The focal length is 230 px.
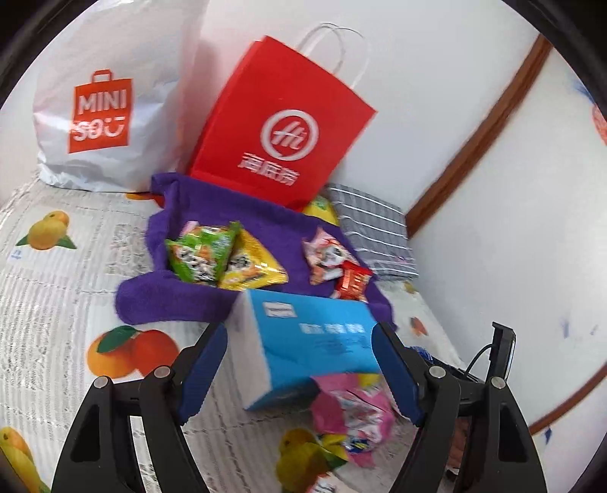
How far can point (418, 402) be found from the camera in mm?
61

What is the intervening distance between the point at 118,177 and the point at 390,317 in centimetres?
45.3

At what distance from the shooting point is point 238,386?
0.174 metres

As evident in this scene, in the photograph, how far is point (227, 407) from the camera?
6.09 inches

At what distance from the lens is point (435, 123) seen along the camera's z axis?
48.3 cm

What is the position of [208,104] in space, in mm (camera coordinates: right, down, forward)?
(-156, -272, 309)

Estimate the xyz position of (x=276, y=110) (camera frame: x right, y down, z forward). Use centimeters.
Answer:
(-3.1, -21.3, 27.4)

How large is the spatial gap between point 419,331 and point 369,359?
0.301m

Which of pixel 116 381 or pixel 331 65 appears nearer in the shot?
pixel 116 381

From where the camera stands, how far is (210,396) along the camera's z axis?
0.154 meters

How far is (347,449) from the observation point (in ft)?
0.422

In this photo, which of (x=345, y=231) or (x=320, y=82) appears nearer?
(x=320, y=82)

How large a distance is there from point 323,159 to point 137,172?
0.289 metres

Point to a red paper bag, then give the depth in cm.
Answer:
(280,125), 29.4 cm

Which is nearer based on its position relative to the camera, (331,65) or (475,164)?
(331,65)

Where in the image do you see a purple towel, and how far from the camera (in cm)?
[212, 300], 19.1 cm

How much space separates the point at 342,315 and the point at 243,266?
10.7cm

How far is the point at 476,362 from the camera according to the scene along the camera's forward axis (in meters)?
0.520

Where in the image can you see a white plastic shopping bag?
[110, 114]

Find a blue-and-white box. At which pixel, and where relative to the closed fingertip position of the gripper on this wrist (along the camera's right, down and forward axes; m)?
(311, 341), offset (0.010, 0.027, 0.046)

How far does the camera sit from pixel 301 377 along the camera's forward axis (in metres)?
0.151
